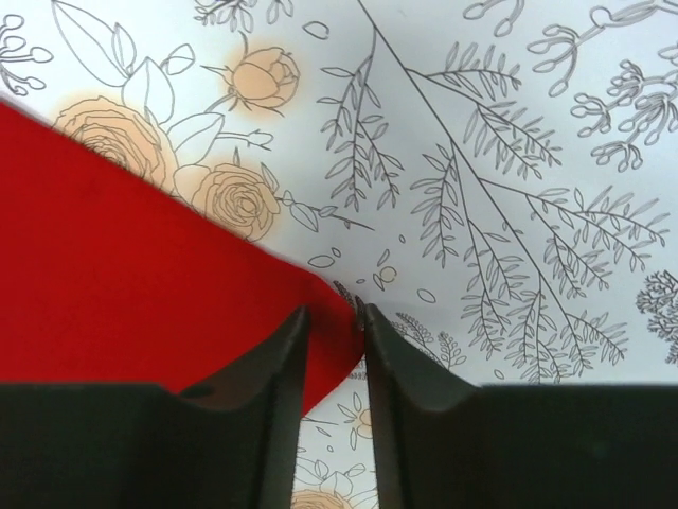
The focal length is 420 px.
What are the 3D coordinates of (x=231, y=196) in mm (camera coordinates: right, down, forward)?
(-35, -20, 135)

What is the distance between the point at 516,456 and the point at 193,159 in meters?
0.125

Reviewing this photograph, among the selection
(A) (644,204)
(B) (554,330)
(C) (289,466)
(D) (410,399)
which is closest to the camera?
(D) (410,399)

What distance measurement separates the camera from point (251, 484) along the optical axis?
64mm

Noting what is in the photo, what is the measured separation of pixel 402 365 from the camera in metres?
0.090

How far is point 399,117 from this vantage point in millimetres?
124

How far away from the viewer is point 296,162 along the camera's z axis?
0.130 metres

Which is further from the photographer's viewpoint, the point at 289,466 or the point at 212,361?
the point at 212,361

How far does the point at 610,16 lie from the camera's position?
0.366 ft

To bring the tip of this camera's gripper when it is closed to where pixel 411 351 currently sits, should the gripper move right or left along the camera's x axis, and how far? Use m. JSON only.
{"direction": "right", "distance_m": 0.019}

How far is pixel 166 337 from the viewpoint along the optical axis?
0.157 meters

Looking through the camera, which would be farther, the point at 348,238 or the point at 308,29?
the point at 348,238

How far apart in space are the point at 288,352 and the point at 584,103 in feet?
0.361

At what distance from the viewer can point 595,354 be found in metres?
0.158

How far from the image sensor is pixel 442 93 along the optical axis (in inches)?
4.75

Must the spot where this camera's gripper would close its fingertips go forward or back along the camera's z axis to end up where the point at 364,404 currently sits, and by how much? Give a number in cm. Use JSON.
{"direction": "forward", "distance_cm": 2.3}

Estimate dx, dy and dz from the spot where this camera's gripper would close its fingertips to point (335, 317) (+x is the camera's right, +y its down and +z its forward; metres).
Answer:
(0.000, 0.002, 0.002)

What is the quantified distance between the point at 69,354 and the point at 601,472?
0.181 metres

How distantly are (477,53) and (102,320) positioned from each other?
155 mm

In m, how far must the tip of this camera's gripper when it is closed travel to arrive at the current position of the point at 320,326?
0.008

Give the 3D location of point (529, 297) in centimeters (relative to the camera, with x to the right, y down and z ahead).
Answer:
(6.8, 1.4, 14.9)

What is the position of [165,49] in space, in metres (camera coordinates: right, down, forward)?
(-0.049, -0.060, 0.117)

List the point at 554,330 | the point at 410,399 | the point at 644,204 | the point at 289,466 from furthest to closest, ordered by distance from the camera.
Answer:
the point at 554,330 → the point at 644,204 → the point at 289,466 → the point at 410,399

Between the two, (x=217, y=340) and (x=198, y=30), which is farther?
(x=217, y=340)

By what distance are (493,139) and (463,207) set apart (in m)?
0.023

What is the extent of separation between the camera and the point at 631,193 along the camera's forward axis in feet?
0.432
